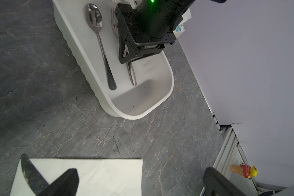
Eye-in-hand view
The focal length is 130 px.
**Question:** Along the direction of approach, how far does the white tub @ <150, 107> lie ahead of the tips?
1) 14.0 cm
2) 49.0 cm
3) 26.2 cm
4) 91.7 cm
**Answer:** 1

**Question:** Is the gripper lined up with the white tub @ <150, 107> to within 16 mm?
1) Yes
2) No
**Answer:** 2

